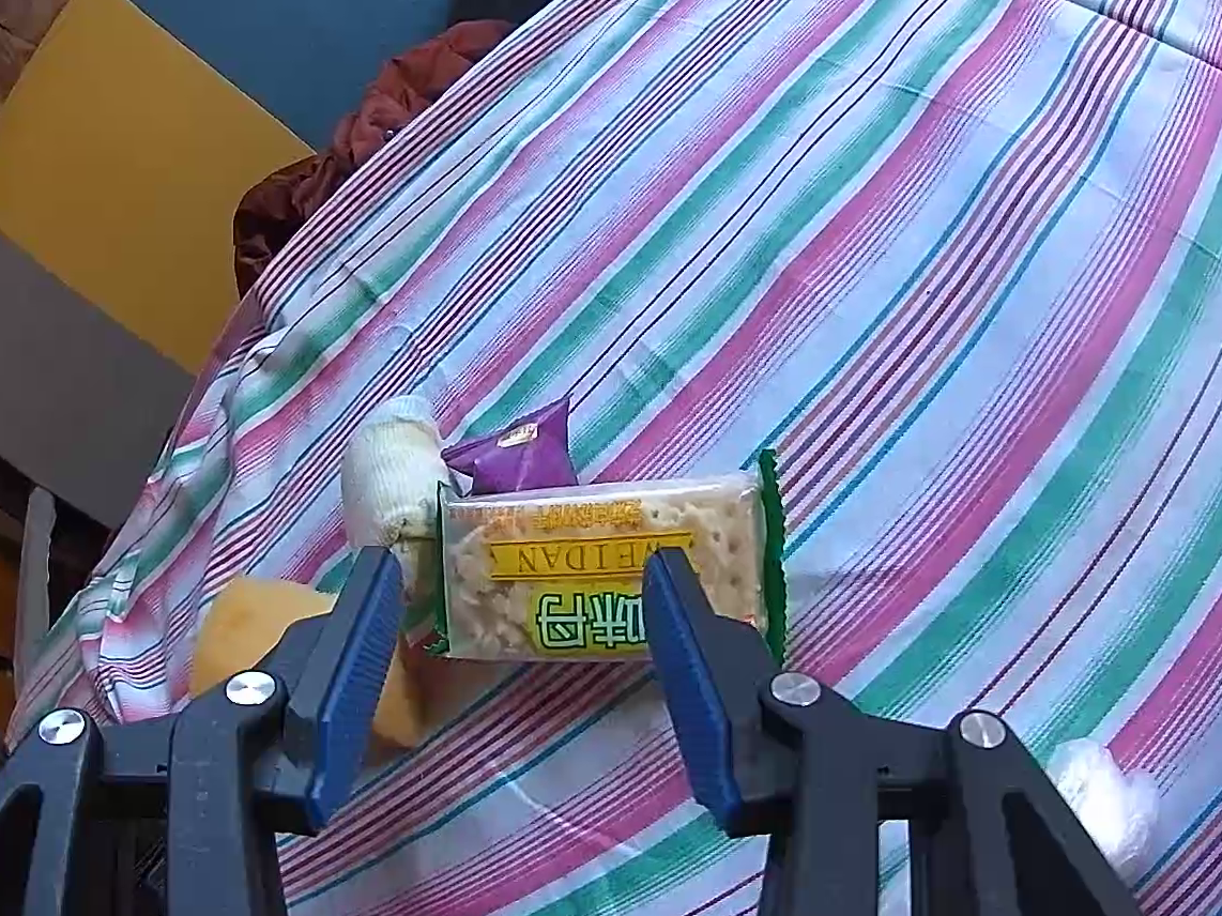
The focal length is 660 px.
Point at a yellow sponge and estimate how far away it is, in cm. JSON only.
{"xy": [253, 611], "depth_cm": 22.5}
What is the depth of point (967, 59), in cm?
19.8
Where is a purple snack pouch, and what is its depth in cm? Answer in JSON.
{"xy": [532, 452], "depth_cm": 21.7}
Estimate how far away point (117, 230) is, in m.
0.779
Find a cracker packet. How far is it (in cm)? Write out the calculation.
Location: (544, 567)
Edge pixels: (604, 483), (607, 658)
Apparent span = √((607 − 604)² + (658 − 483)²) = 175 px
True span ≈ 4.9 cm
Depth = focal length × true span / apparent span = 660 × 4.9 / 175 = 18.5 cm
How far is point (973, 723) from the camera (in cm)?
6.3
